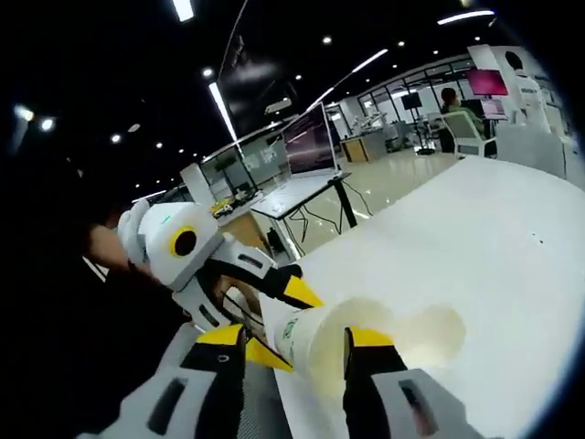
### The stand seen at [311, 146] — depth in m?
~0.64 metres.

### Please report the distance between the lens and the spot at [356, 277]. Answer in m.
~0.39 metres.

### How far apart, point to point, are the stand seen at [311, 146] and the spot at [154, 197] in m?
~6.21 metres.

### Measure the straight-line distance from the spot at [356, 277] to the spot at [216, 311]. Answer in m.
~0.31 metres.

